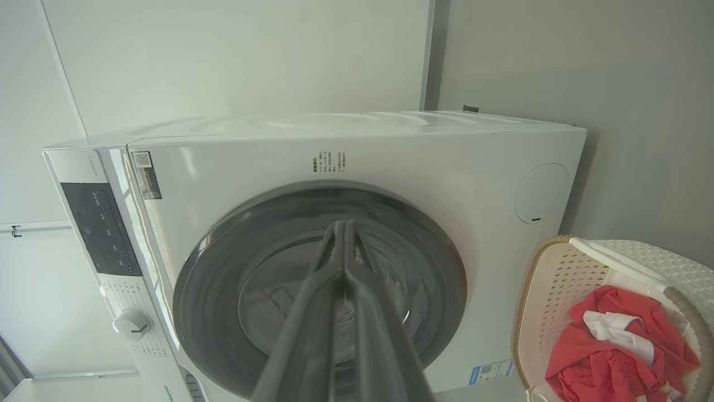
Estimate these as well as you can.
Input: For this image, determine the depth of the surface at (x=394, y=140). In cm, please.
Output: The surface at (x=394, y=140) sits about 34.0 centimetres away.
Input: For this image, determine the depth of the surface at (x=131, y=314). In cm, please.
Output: The surface at (x=131, y=314) sits about 40.2 centimetres away.
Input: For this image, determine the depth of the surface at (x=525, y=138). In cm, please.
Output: The surface at (x=525, y=138) sits about 36.3 centimetres away.
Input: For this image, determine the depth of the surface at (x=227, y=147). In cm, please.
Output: The surface at (x=227, y=147) sits about 31.6 centimetres away.
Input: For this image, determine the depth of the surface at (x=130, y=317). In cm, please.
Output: The surface at (x=130, y=317) sits about 40.2 centimetres away.
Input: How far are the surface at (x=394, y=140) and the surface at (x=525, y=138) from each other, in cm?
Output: Somewhere around 18.0 centimetres.
